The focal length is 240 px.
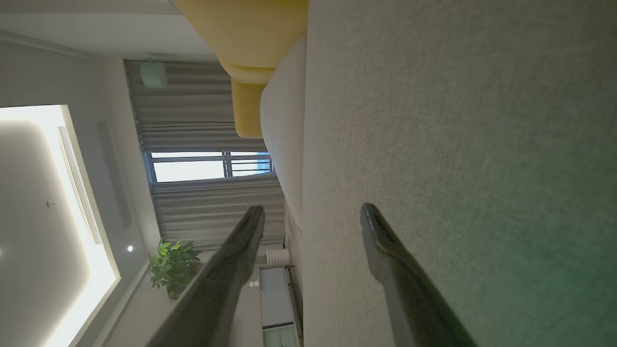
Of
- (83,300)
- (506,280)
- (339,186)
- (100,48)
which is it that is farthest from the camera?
(83,300)

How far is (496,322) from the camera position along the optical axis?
0.093m

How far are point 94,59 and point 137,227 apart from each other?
232.6 centimetres

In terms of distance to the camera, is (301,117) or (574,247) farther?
(301,117)

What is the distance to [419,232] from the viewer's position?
0.420 feet

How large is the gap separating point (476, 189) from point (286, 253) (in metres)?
3.649

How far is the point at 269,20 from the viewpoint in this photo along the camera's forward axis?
0.568 meters

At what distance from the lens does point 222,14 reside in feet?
1.787

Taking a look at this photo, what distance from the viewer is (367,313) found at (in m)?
0.186

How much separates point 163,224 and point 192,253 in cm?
101.1

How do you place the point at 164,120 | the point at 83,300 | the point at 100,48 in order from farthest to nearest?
the point at 164,120 → the point at 83,300 → the point at 100,48

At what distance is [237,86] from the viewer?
8.337 feet

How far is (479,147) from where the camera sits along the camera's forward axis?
94 mm

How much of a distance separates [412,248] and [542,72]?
0.314 ft

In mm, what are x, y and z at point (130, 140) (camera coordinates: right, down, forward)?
(-2476, -733, 3253)

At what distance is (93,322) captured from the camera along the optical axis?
248.2 centimetres

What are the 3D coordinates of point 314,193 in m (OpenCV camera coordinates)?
(0.008, 0.001, 0.312)

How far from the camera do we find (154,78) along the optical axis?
8.699 ft

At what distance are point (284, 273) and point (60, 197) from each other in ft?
8.486

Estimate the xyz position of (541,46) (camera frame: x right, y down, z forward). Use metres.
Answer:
(0.074, -0.047, 0.071)

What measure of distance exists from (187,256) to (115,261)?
89.1 cm

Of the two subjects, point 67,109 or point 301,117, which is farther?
point 67,109

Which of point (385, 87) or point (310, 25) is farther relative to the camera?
point (310, 25)
